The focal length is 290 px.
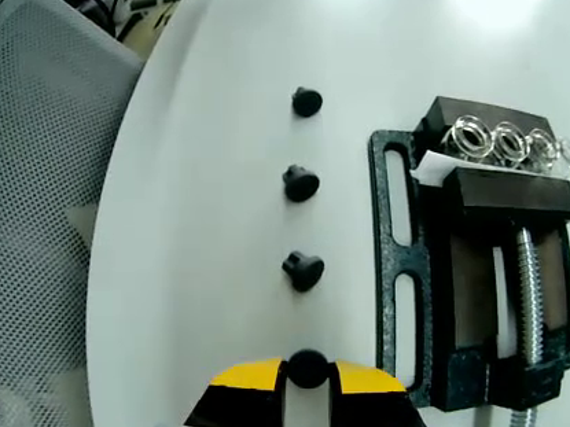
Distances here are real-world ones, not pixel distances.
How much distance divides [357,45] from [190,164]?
15.2 cm

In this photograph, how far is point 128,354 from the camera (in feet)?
0.444

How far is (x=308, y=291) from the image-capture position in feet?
0.453

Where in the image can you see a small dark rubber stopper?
[305,364]

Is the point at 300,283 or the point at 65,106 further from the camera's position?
the point at 65,106

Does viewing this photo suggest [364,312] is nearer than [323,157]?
Yes

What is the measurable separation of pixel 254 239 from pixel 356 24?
19.8cm

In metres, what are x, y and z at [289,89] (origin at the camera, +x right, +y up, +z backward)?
(0.002, 0.083, -0.183)

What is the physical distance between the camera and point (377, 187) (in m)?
0.148

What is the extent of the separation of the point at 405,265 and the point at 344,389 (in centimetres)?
7.3

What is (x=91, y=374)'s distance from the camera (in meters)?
0.133

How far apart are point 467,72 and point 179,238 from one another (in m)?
0.240

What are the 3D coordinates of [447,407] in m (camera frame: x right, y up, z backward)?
(0.070, -0.085, -0.093)

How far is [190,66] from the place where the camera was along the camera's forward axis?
205 millimetres

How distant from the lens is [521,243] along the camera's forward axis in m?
0.101

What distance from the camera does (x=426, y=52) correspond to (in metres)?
0.187

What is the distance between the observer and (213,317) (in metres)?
0.139
